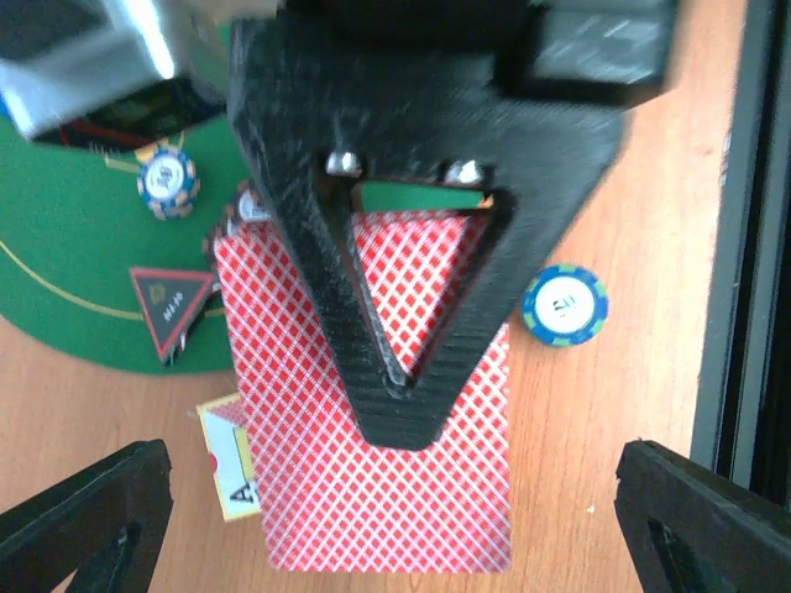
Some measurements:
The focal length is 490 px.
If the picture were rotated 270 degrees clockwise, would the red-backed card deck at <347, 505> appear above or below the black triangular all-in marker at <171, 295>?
above

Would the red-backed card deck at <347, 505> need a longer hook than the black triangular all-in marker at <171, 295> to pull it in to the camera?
no

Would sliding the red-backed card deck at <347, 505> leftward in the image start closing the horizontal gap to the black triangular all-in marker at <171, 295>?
yes

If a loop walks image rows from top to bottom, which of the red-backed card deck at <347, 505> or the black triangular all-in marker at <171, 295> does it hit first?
the black triangular all-in marker

